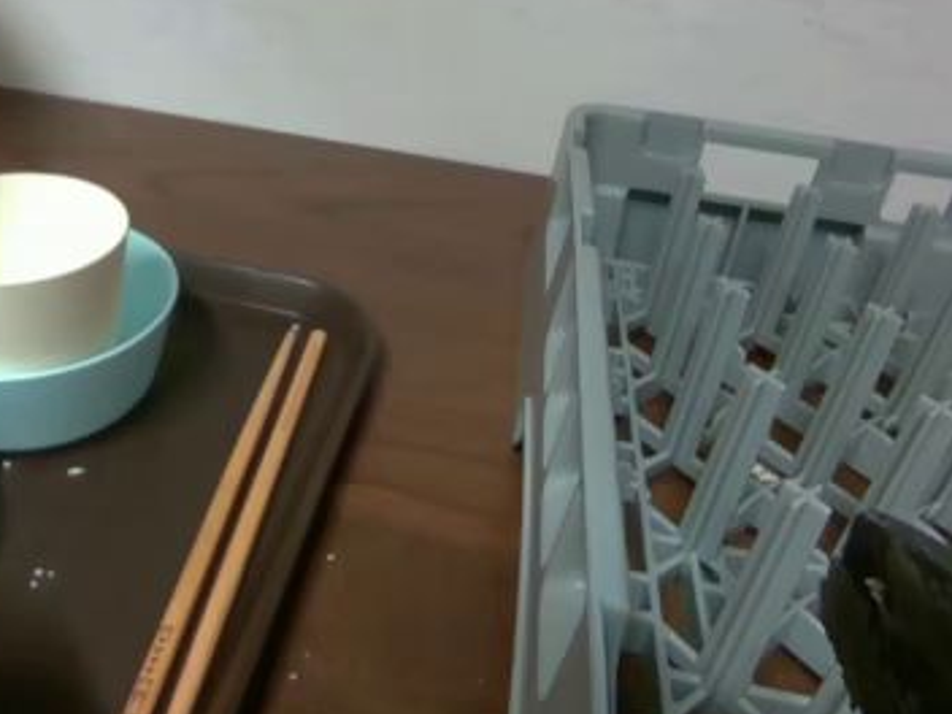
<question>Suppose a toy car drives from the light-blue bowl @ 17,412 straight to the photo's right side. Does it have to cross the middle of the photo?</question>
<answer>yes</answer>
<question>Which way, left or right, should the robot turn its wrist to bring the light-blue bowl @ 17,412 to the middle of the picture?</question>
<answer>left</answer>
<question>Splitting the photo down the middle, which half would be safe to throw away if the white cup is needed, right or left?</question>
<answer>right</answer>
